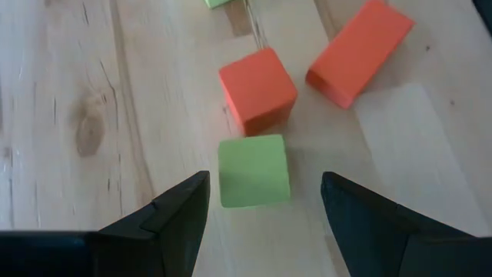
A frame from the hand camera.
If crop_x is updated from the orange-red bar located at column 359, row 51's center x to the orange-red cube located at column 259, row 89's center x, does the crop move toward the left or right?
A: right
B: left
B: left
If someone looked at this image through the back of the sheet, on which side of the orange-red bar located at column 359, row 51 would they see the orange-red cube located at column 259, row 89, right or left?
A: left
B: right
B: right
